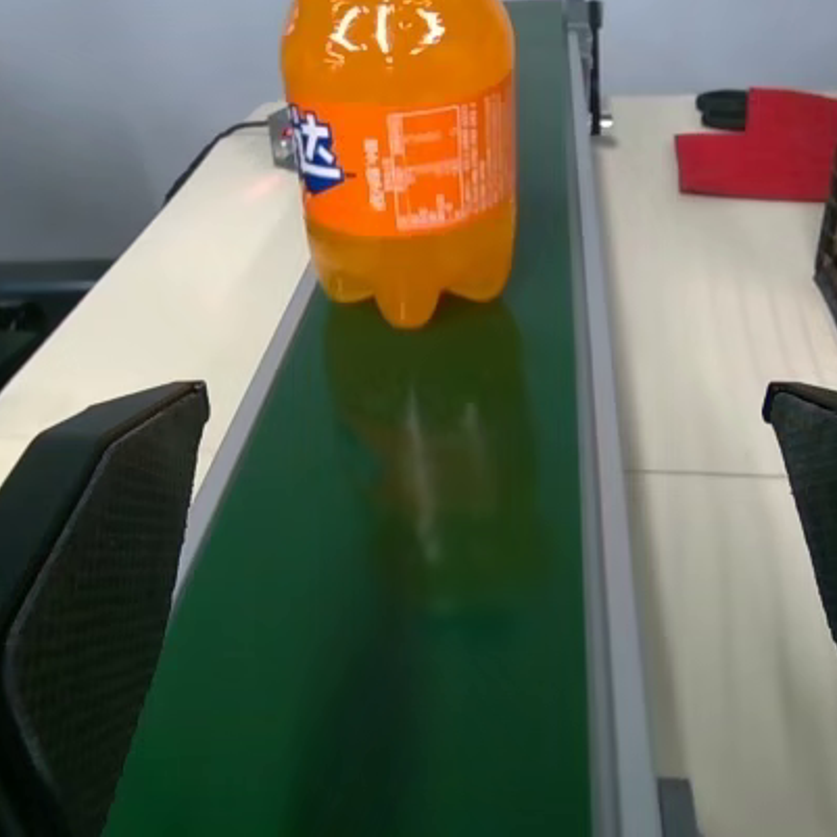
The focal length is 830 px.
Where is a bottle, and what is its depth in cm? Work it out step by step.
Location: (393, 109)
Opposite edges: (284, 88), (511, 72)
Size in pixels = √((511 - 284)² + (88 - 72)²) = 228 px
Actual size ≈ 6.3 cm
Depth = focal length × actual size / size in pixels = 830 × 6.3 / 228 = 22.9 cm
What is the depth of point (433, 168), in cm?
22.1
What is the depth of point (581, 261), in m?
0.262
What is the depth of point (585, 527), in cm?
17.1
